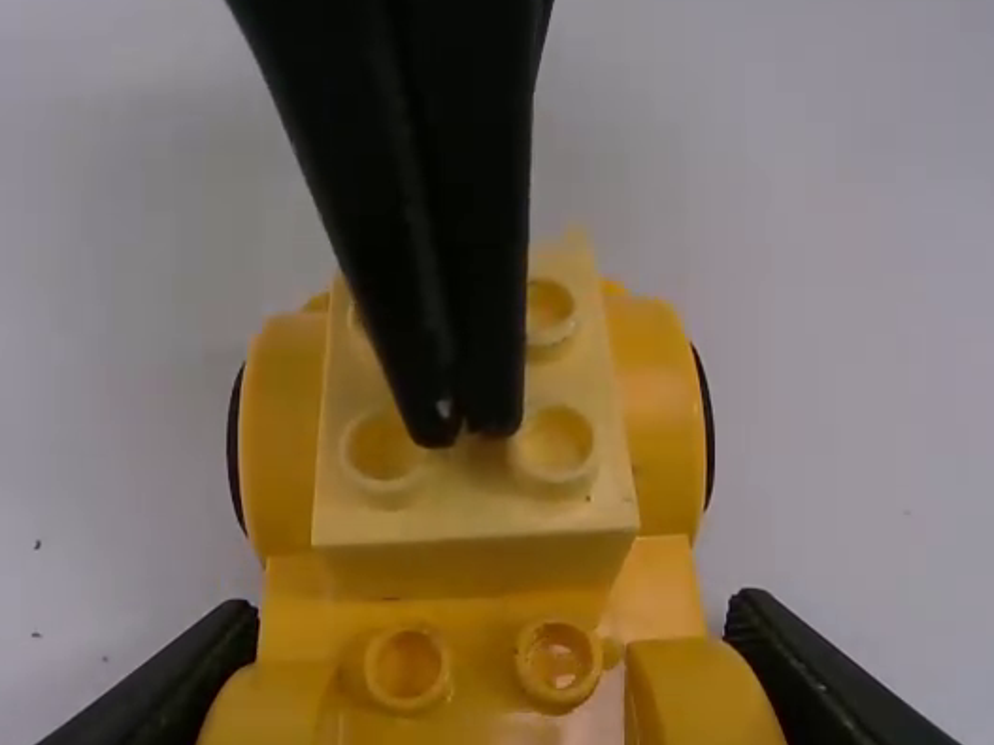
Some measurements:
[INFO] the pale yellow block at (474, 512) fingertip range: 3.0 cm
